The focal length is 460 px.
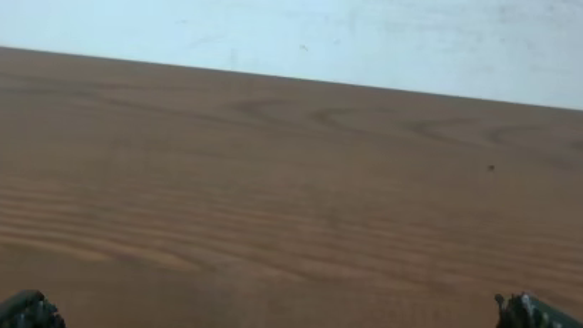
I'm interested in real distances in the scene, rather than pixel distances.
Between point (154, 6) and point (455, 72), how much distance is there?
0.392 metres

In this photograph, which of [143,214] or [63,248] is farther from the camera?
[143,214]

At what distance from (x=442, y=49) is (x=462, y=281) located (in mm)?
351

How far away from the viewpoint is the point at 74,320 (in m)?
0.276

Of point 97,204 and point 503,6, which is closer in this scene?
point 97,204

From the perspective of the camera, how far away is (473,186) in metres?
0.445

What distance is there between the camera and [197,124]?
1.584ft

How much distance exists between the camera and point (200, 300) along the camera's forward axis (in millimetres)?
299

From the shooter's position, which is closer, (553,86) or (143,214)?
(143,214)

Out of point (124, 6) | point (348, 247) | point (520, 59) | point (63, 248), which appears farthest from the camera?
point (520, 59)

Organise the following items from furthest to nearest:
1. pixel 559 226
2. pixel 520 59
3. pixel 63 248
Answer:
pixel 520 59
pixel 559 226
pixel 63 248

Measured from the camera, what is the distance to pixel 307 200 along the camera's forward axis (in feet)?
1.309

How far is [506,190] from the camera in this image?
0.447 meters

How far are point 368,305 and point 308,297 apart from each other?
0.040 metres

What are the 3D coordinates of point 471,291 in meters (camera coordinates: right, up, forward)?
(0.128, -0.091, 0.333)

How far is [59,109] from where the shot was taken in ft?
1.563

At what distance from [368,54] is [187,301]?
1.348 ft

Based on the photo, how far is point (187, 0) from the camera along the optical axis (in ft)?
1.826

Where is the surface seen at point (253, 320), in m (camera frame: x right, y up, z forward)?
(-0.024, -0.098, 0.291)

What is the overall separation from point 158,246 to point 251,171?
120 millimetres

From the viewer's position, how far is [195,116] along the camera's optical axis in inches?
19.56

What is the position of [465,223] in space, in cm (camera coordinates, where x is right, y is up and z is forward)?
(14.8, -5.0, 39.8)
